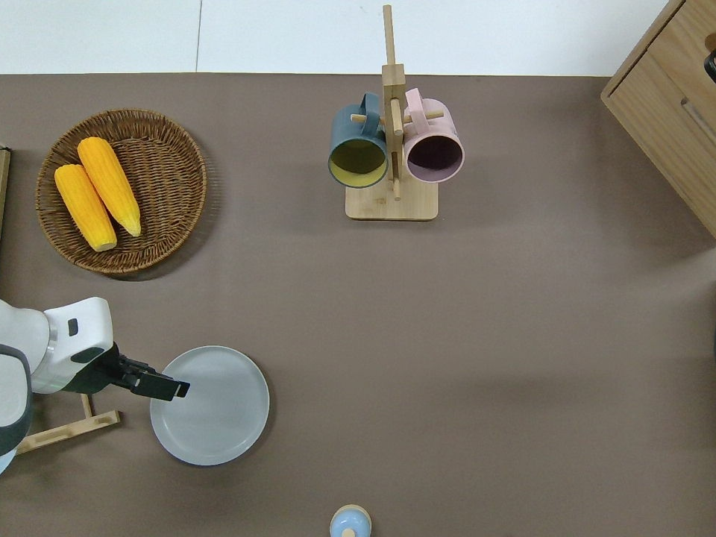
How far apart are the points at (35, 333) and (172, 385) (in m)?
0.180
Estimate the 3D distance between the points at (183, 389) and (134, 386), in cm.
9.1
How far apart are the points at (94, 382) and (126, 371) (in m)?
0.039
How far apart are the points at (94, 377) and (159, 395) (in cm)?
8.0
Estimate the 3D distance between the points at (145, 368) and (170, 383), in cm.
4.2
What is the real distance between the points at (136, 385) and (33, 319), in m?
0.140
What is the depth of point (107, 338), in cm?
57.8
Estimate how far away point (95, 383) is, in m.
0.626
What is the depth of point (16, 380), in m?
0.496
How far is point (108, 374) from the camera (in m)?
0.635
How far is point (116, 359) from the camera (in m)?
0.645
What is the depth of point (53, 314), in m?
0.587
